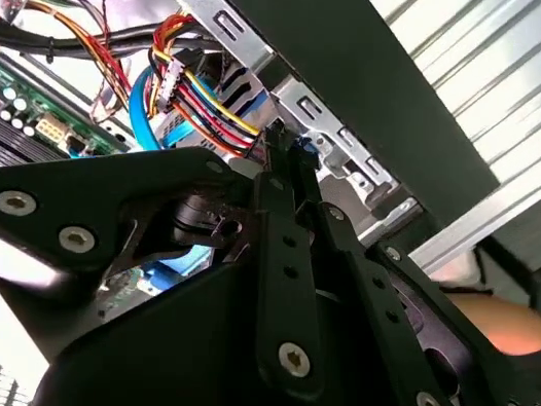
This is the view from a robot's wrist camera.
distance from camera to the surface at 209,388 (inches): 2.5
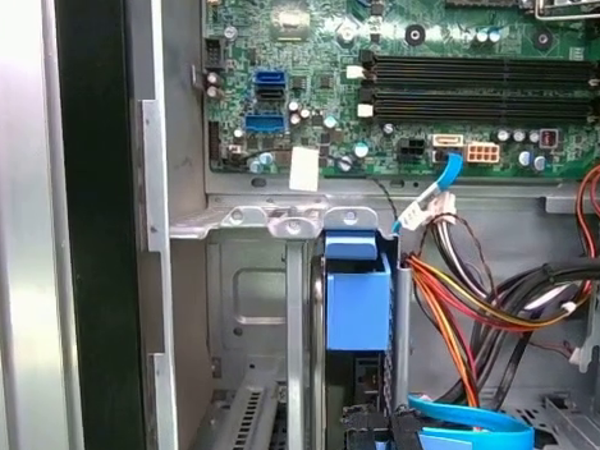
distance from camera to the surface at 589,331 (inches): 10.2
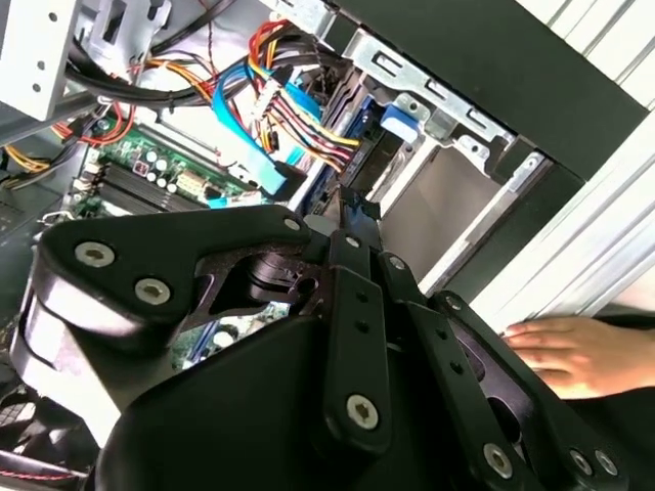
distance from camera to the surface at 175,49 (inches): 11.9
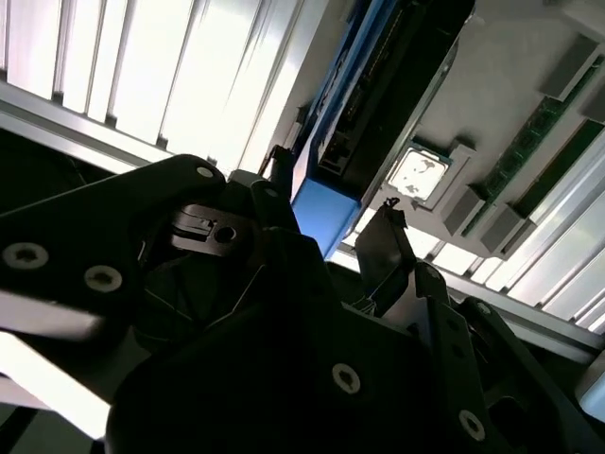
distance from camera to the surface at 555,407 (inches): 3.4
